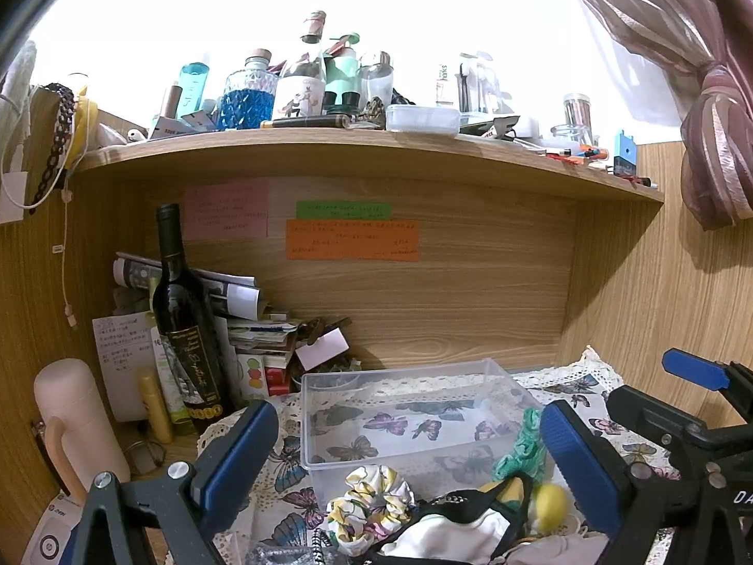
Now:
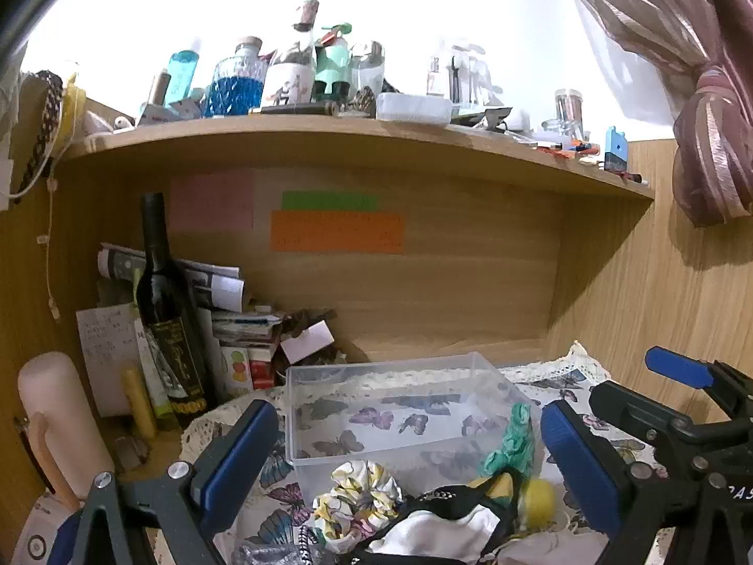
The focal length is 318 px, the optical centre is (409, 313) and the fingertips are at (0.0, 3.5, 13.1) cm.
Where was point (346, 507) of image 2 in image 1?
[359, 511]
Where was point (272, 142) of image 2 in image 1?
[284, 153]
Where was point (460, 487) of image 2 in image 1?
[472, 492]
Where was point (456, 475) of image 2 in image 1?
[469, 479]
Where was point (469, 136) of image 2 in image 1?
[479, 144]
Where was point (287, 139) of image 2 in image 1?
[300, 150]
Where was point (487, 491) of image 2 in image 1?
[498, 496]
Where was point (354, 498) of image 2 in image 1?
[368, 502]
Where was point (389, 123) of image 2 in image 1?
[400, 134]
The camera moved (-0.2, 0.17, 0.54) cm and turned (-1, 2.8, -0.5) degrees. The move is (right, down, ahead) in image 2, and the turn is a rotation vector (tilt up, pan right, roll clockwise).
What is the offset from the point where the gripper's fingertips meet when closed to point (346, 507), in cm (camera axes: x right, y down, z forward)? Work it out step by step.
Same point in image 1: (359, 511)
Lens distortion: too large to triangulate
Depth by eye ≈ 20.4 cm
Right of the camera ≈ -4.7 cm
Down from the camera ≈ 14.7 cm
From the fingertips = (right, down, depth) - fingertips = (-4.7, 14.7, 20.4) - (0.0, 3.5, 13.1) = (-4.7, 11.2, 7.3) cm
If I closed now, would that point be between the fingertips? no
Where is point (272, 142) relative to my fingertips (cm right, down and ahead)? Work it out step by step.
Same point in image 1: (284, 153)
Lens distortion: too large to triangulate
Depth by eye ≈ 25.4 cm
Right of the camera ≈ -13.2 cm
Down from the camera ≈ -16.5 cm
From the fingertips = (right, down, depth) - fingertips = (-13.2, -16.5, 25.4) - (0.0, 3.5, 13.1) = (-13.2, -20.0, 12.3) cm
If I closed now, would that point be between the fingertips? no
